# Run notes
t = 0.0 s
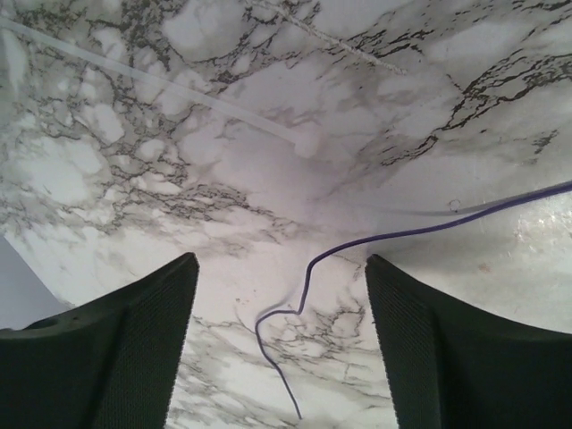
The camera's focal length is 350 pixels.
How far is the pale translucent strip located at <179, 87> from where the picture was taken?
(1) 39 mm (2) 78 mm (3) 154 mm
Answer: 3
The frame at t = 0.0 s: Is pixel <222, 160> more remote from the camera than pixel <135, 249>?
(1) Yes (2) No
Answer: 2
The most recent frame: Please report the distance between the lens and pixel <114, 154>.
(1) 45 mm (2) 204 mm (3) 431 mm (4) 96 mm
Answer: 2
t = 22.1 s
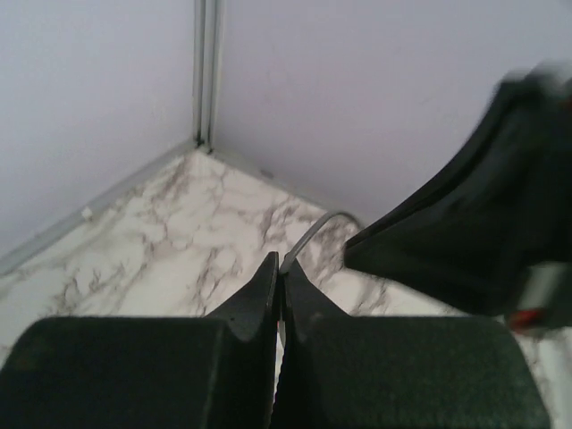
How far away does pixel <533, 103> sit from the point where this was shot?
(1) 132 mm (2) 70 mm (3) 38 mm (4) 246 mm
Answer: 1
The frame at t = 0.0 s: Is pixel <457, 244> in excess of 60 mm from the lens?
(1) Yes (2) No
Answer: 1
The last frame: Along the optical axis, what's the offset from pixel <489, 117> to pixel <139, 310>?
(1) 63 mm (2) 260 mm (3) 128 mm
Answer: 2
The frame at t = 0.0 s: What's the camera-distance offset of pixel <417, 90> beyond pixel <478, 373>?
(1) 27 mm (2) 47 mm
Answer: 2
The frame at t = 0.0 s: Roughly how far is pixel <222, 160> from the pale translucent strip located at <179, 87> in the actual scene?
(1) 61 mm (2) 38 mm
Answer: 2
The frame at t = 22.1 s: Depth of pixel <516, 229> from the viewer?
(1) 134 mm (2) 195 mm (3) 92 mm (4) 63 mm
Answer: 1
